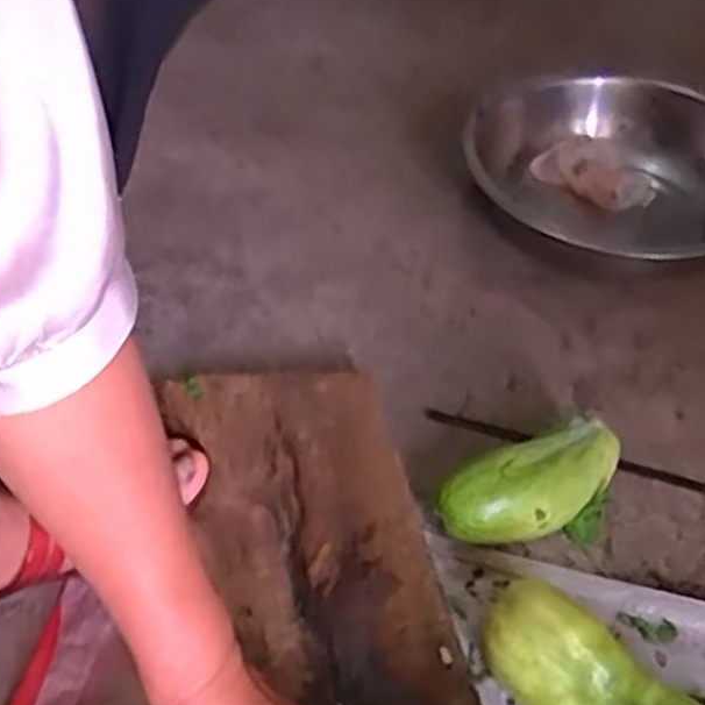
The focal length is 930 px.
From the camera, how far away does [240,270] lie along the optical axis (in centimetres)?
76.4

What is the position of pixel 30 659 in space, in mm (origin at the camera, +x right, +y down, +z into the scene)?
(-185, 177, 518)

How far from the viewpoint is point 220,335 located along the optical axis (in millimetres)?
709

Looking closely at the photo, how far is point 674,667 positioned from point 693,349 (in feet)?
0.880

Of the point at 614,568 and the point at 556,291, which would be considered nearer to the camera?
the point at 614,568

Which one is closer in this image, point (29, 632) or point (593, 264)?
point (29, 632)

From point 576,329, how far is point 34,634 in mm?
455

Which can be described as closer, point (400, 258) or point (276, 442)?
point (276, 442)

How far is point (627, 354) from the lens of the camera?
72.9 centimetres

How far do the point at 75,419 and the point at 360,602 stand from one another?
249 mm

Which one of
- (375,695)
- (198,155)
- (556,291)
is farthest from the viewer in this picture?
(198,155)

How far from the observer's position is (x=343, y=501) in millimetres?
585

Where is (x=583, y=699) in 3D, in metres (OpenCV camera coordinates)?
(0.121, 0.183, 0.488)

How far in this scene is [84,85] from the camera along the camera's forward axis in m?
0.289

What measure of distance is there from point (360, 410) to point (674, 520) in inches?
8.57

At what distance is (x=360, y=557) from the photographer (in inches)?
21.98

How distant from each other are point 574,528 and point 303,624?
0.188m

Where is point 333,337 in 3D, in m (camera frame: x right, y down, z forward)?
(-0.015, -0.010, 0.711)

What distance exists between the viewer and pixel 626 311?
0.742m

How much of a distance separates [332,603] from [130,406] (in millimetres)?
225

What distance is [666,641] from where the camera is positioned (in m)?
0.552

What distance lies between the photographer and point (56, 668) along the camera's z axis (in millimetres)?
518

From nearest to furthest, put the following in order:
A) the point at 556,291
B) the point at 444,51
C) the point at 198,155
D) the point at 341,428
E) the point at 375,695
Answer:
1. the point at 375,695
2. the point at 341,428
3. the point at 556,291
4. the point at 198,155
5. the point at 444,51
